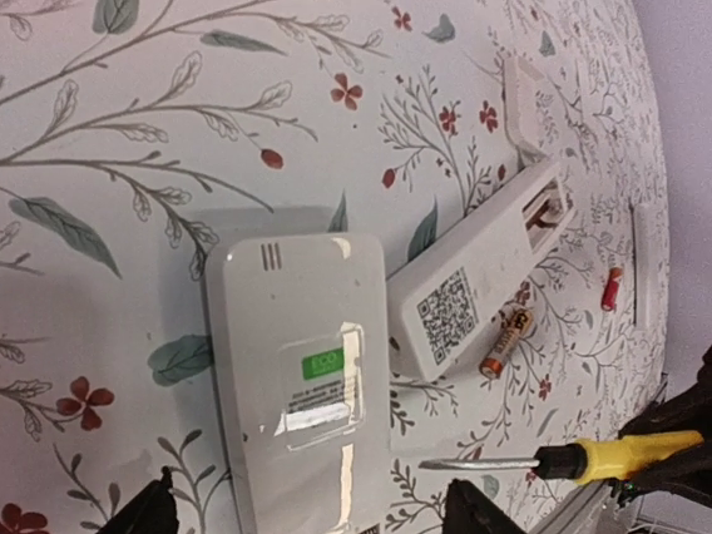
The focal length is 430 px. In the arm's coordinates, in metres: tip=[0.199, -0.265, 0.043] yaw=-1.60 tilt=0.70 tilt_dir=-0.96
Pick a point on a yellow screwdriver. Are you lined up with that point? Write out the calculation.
Yellow screwdriver: at (584, 461)
Going straight down, the gripper lands at: (263, 467)
Gap right in the picture ≈ 0.105 m
Gap up in the picture ≈ -0.016 m
Picture right, in the arm's axes = (cos(yaw), sin(yaw)) = (cos(-1.60), sin(-1.60)) = (-0.029, -1.000)
Picture up, in the arm's axes = (-sin(yaw), cos(yaw)) = (1.000, -0.029)
Move = gap right * picture right + gap up * picture up = 0.105 * (-0.029, -1.000) + (-0.016) * (1.000, -0.029) = (-0.019, -0.105) m
New position = tip + move = (0.199, -0.265) + (-0.019, -0.105) = (0.180, -0.370) m
Distance to move = sqrt((-0.019)^2 + (-0.105)^2) = 0.107 m
Lined up (within 0.02 m)? 0.107 >= 0.02, so no
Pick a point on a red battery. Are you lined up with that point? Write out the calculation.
Red battery: at (616, 275)
Going straight down, the gripper lands at: (263, 467)
Gap right in the picture ≈ 0.331 m
Gap up in the picture ≈ 0.052 m
Picture right, in the arm's axes = (cos(yaw), sin(yaw)) = (cos(-1.60), sin(-1.60)) = (-0.029, -1.000)
Picture up, in the arm's axes = (-sin(yaw), cos(yaw)) = (1.000, -0.029)
Move = gap right * picture right + gap up * picture up = 0.331 * (-0.029, -1.000) + 0.052 * (1.000, -0.029) = (0.042, -0.333) m
New position = tip + move = (0.199, -0.265) + (0.042, -0.333) = (0.241, -0.598) m
Distance to move = sqrt(0.042^2 + (-0.333)^2) = 0.336 m
Lined up (within 0.02 m)? 0.336 >= 0.02, so no
